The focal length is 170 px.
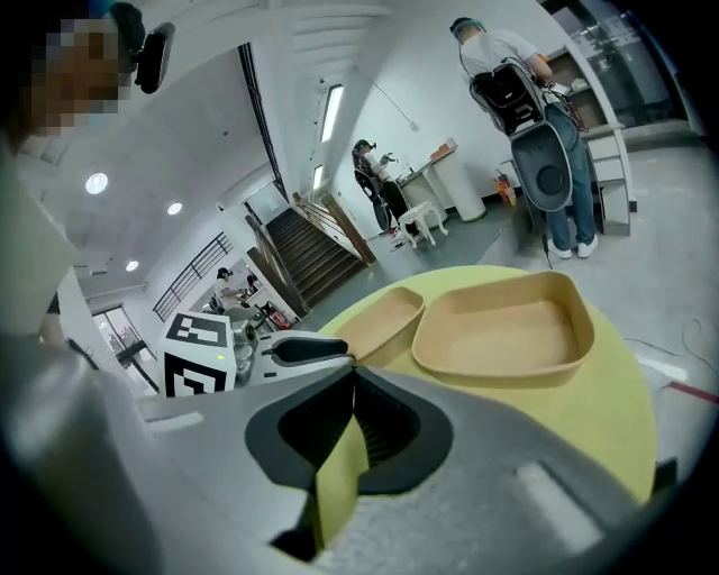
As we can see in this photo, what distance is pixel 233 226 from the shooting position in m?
2.471

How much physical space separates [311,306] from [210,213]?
6511mm

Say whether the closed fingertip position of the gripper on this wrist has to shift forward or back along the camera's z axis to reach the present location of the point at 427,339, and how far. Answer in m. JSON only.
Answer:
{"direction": "forward", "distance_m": 0.077}

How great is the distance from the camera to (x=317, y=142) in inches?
111.92

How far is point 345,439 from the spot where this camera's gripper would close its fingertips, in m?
0.132

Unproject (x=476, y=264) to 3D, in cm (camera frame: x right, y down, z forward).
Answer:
(79.5, -12.5, 97.1)

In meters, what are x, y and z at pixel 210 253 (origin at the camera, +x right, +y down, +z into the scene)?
(-5.492, -1.149, 5.243)

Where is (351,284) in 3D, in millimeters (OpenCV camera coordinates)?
(-64, 17, 2426)

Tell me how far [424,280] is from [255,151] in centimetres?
740.2

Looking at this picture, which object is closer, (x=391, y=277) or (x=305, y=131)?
(x=391, y=277)

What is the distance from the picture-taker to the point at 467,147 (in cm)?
134.8

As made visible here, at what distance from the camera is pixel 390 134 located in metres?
1.988

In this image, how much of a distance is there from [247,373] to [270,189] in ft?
27.410

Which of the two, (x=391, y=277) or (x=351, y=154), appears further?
(x=351, y=154)

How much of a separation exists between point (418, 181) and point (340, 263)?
1.788 meters

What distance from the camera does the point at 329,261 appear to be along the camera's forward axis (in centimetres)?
313.6

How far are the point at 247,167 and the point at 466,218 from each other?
7.287 meters

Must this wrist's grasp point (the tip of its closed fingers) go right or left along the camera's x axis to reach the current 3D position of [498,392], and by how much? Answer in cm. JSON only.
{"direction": "right", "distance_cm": 13.6}

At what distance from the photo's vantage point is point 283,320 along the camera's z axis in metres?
2.555

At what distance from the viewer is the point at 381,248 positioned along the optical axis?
10.184ft

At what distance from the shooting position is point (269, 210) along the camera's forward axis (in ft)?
21.055

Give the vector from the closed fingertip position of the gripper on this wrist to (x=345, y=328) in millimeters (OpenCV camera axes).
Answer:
(-12, 31, 202)

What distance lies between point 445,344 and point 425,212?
1.720m

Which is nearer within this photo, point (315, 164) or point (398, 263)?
point (398, 263)

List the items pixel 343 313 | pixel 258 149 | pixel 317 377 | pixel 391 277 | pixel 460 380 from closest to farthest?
pixel 317 377, pixel 460 380, pixel 343 313, pixel 391 277, pixel 258 149

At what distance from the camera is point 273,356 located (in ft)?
0.544

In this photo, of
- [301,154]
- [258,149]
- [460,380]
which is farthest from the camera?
[258,149]
